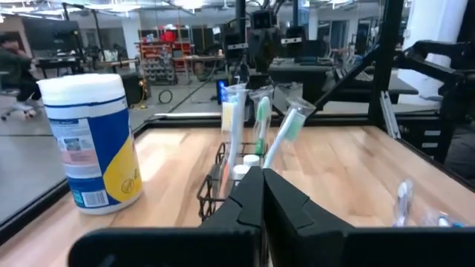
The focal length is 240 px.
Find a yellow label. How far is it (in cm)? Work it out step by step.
Position in the image: (122, 179)
Edge pixels: (104, 173), (138, 166)
Size in pixels = √((138 - 104)² + (173 - 166)²) = 35 px
Actual size ≈ 5.6 cm
Depth = focal length × actual size / size in pixels = 240 × 5.6 / 35 = 38.4 cm
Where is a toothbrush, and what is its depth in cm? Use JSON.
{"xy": [292, 125], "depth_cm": 23.9}
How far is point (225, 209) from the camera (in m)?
0.067
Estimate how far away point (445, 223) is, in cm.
33.4
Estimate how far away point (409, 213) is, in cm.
36.0
